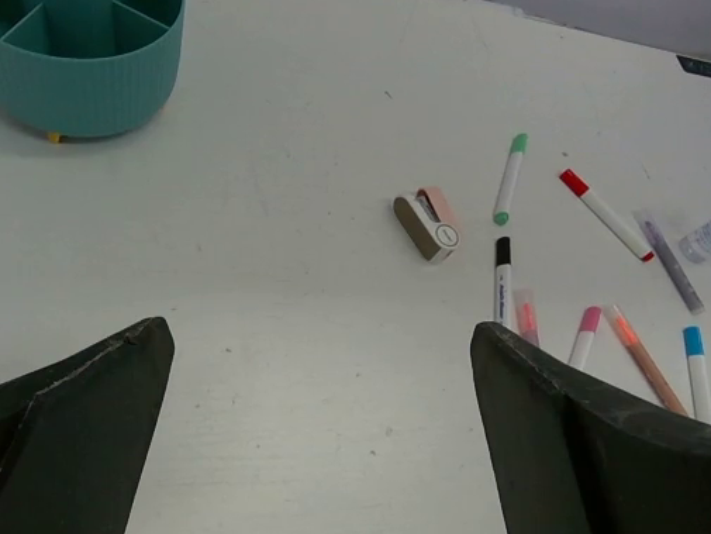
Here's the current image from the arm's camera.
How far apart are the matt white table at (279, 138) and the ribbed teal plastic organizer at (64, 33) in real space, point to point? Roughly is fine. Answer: 18 centimeters
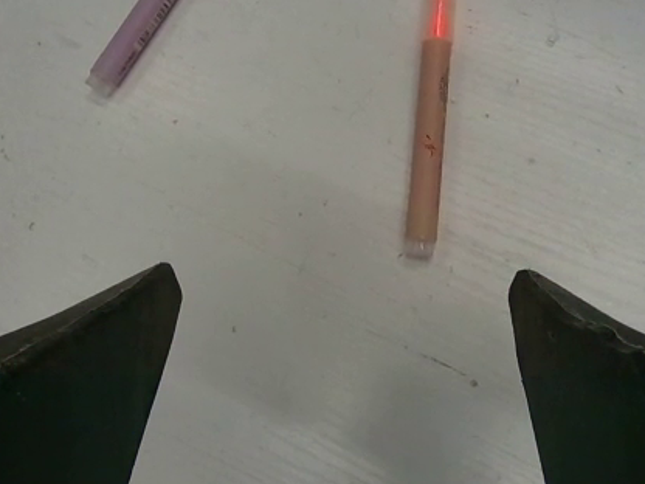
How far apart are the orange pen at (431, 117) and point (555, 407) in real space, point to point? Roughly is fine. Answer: 13 centimeters
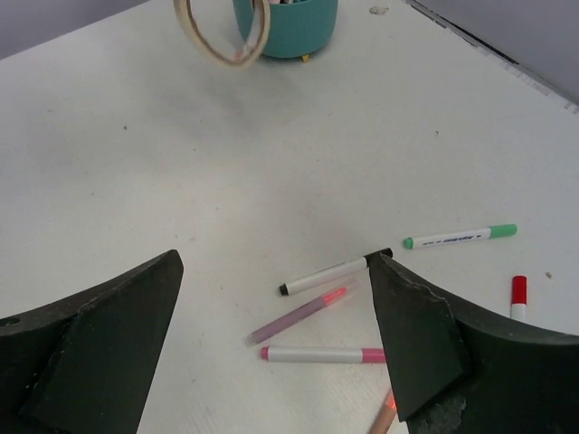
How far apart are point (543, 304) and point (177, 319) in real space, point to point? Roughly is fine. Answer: 36 centimeters
